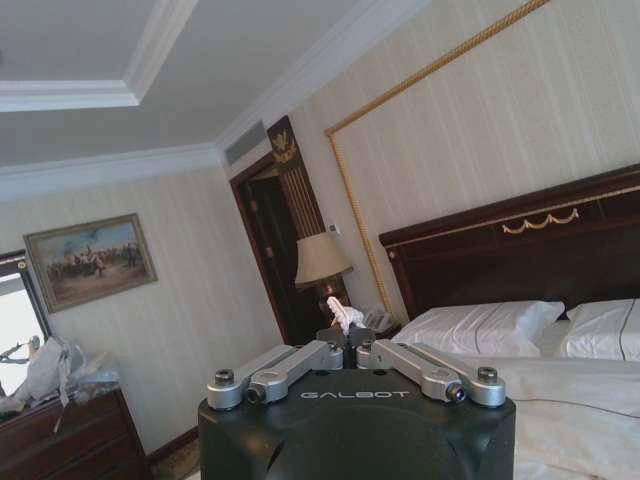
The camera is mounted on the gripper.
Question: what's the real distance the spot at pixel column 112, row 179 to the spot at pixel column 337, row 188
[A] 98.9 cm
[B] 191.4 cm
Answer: B

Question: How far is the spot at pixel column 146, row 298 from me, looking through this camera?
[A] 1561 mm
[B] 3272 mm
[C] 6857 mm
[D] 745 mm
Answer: B

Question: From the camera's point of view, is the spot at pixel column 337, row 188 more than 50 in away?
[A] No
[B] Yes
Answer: B

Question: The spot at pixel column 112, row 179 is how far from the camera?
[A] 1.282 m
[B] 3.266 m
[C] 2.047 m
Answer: B

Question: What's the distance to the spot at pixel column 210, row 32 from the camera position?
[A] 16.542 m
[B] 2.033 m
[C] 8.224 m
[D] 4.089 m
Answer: B

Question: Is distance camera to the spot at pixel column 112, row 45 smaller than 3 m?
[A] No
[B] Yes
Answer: B

